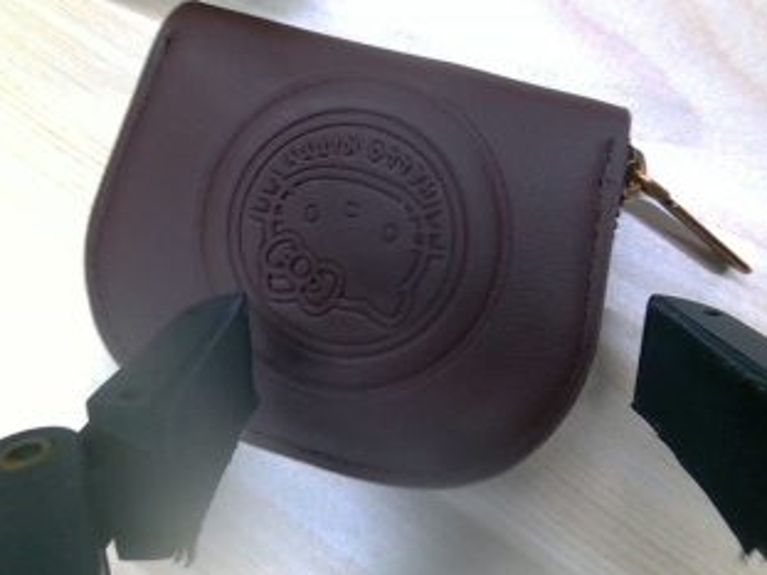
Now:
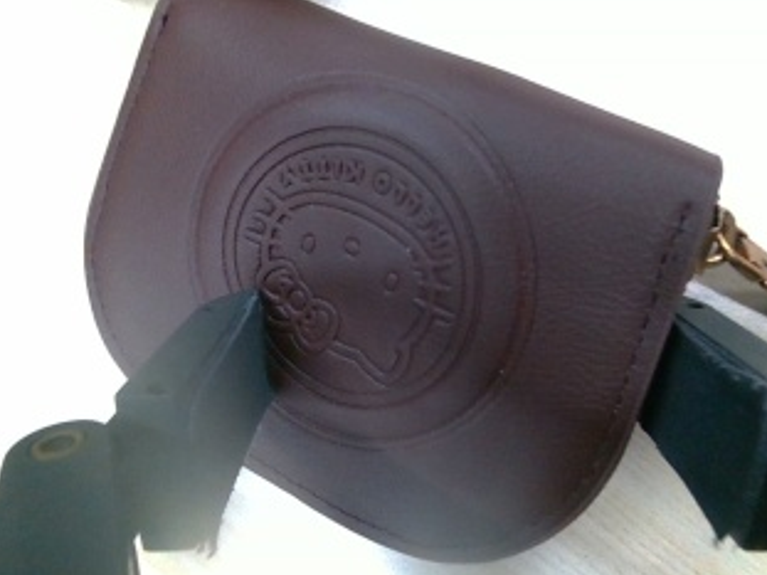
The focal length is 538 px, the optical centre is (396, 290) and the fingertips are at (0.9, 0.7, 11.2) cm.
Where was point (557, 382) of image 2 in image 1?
[534, 299]
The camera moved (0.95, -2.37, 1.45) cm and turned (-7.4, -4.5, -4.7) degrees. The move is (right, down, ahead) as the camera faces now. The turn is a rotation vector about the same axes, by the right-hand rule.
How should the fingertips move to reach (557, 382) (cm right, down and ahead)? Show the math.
In image 1: (534, 299)
Lens distortion: small
Without the rotation = (534, 299) rotated by (7.4, 4.5, 4.7) degrees = (583, 242)
Shift in y = 242 − 382 = -140 px
Pixels from centre = 242 − 290 = -48 px
Depth = (focal length × move down − pixels from centre × move ahead) / shift = (538 × (-2.37) − (-48) × 1.45) / (-140) = (-1275.06 − (-69.6)) / (-140) = -1205.46 / (-140) = 8.6 cm
Right of the camera = (x − centre x) × depth / focal length = (557 − 396) × 8.6 / 538 = 2.6 cm
Down from the camera = (y − centre y) × depth / focal length = (382 − 290) × 8.6 / 538 = 1.5 cm
Offset = (right, down, depth) − fingertips = (2.6, 1.5, 8.6) − (0.9, 0.7, 11.2) = (1.7, 0.8, -2.6) cm
Between the fingers? maybe
